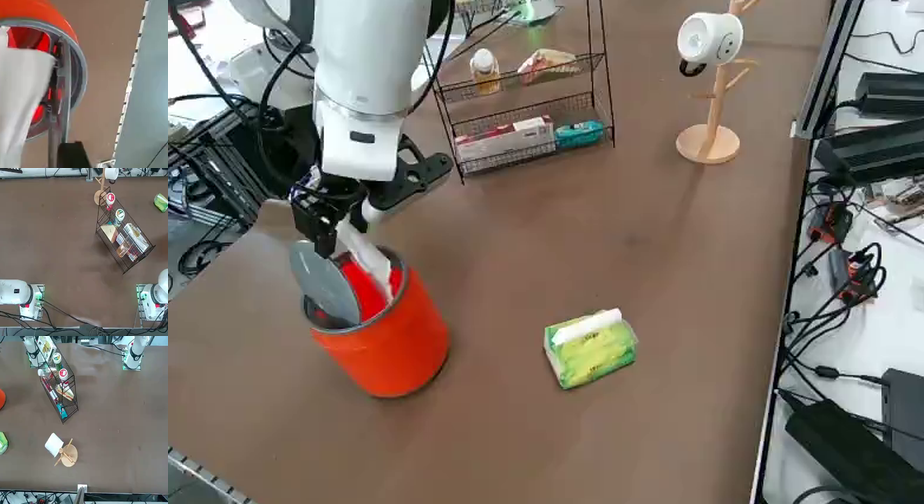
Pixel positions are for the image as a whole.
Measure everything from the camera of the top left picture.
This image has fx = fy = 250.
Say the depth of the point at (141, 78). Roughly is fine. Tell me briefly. The point at (141, 78) sits about 180 cm away.
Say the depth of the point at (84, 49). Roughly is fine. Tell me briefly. The point at (84, 49) sits about 52 cm away.
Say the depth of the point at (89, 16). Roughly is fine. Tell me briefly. The point at (89, 16) sits about 48 cm away.
